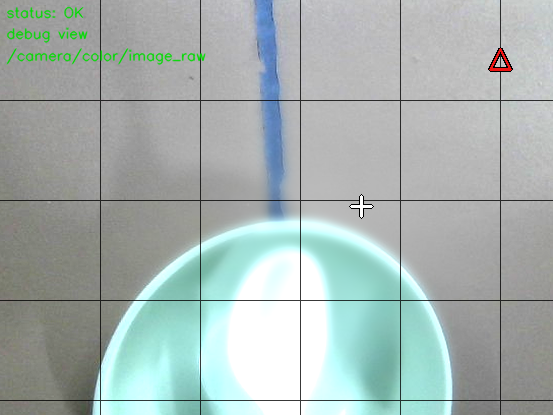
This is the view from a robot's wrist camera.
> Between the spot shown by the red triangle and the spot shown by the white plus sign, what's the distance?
11.4 centimeters
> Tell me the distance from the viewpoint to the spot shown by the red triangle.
26.0 centimeters
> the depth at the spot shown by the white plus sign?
23.9 centimeters
